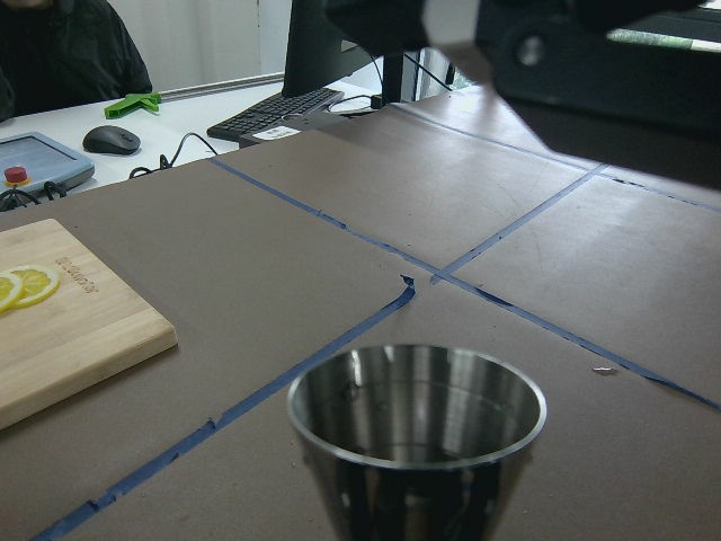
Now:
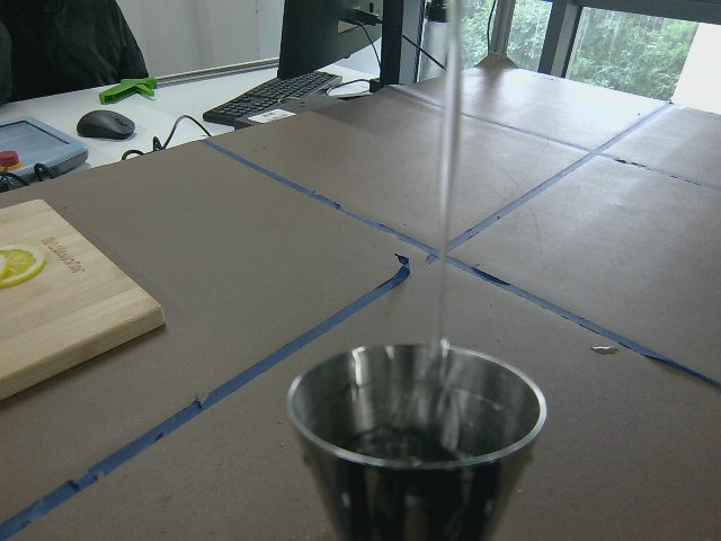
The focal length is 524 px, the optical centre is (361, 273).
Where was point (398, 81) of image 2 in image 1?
[399, 99]
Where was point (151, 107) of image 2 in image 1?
[156, 123]
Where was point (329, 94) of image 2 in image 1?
[331, 110]
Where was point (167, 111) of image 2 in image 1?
[172, 126]
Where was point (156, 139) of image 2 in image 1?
[162, 156]
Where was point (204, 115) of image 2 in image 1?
[208, 131]
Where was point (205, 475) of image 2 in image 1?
[221, 495]
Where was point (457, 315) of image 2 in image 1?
[462, 335]
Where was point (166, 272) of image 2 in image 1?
[177, 292]
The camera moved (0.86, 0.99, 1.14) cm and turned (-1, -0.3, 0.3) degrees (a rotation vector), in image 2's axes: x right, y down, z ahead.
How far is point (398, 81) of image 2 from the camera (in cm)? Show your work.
Match in image 1: (399, 99)
Lens distortion: small
Without the rotation = (399, 99) rotated by (1, 0.3, -0.3) degrees = (401, 89)
Parallax in y = 89 - 81 = 8 px, too small to triangulate
Depth by eye ≈ 106.3 cm
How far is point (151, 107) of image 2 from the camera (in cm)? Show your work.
Match in image 1: (156, 123)
Lens distortion: small
Without the rotation = (156, 123) rotated by (1, 0.3, -0.3) degrees = (157, 114)
Parallax in y = 114 - 107 = 7 px, too small to triangulate
Depth by eye ≈ 113.6 cm
